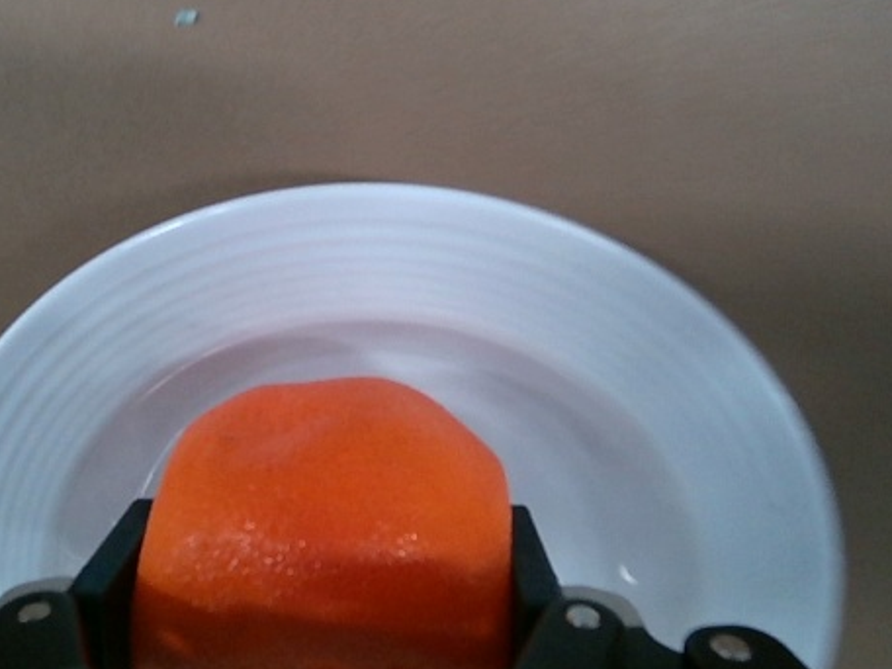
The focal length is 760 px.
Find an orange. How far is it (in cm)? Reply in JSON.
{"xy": [323, 533], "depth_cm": 12.0}
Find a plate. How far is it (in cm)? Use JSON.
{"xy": [392, 259], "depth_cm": 16.6}
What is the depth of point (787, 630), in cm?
18.3
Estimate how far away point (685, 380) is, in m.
0.17
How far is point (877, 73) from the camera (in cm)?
17.0
